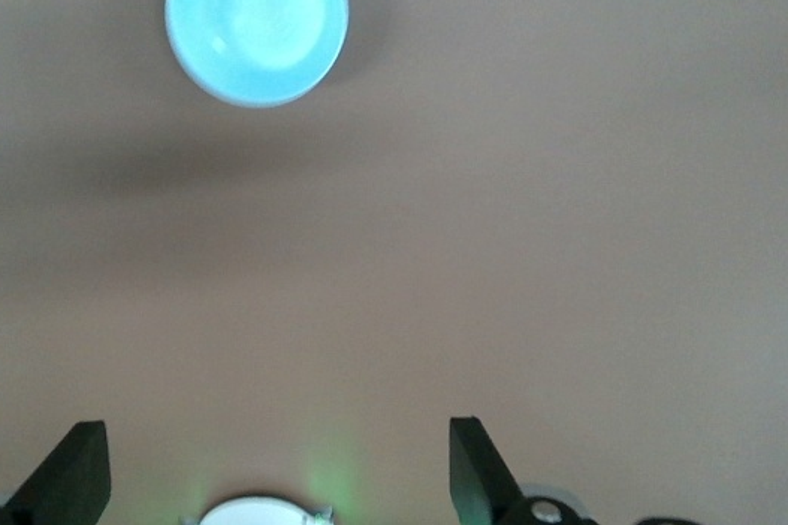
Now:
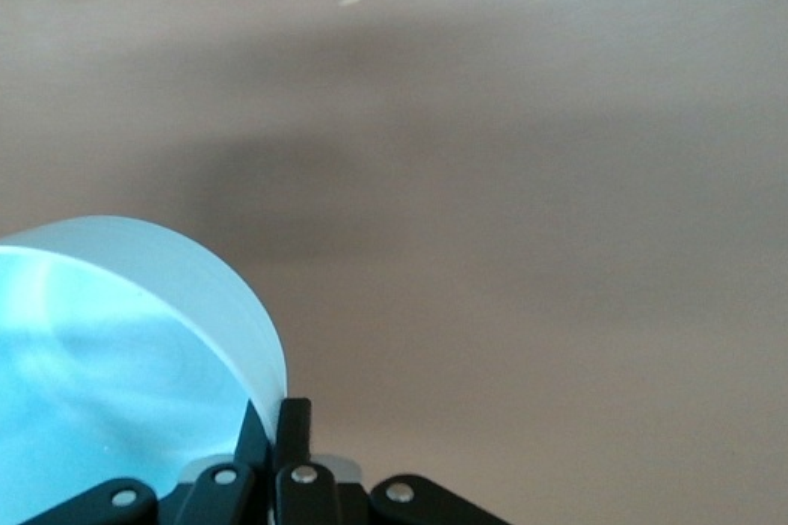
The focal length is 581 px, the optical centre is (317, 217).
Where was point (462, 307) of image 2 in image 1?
[167, 77]
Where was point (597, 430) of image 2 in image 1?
[285, 161]
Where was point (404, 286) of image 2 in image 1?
[119, 66]
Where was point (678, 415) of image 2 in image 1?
[334, 138]
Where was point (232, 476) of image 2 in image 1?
on the gripper
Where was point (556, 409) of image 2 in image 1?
[254, 150]
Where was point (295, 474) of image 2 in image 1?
on the gripper
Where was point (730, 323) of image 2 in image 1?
[351, 60]
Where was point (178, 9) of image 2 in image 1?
out of view
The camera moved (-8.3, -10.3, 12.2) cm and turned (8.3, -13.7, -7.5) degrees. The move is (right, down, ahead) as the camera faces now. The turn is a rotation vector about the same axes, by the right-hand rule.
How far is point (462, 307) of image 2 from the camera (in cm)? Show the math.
In image 1: (167, 77)
Lens distortion: small
With the camera's turn undone = (167, 77) rotated by (-8.3, 13.7, 7.5) degrees = (324, 158)
Parallax in y = 158 - 307 = -149 px
Pixels from centre = 158 - 217 = -59 px
Depth = (focal length * move down - pixels from centre * move ahead) / parallax = (581 * (-10.3) - (-59) * 12.2) / (-149) = (-5984.3 - (-719.8)) / (-149) = -5264.5 / (-149) = 35.3 cm
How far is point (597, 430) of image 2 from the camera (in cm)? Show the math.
In image 1: (285, 161)
Lens distortion: small
With the camera's turn undone = (285, 161) rotated by (-8.3, 13.7, 7.5) degrees = (427, 251)
Parallax in y = 251 - 430 = -179 px
Pixels from centre = 251 - 217 = 34 px
Depth = (focal length * move down - pixels from centre * move ahead) / parallax = (581 * (-10.3) - 34 * 12.2) / (-179) = (-5984.3 - 414.8) / (-179) = -6399.1 / (-179) = 35.7 cm
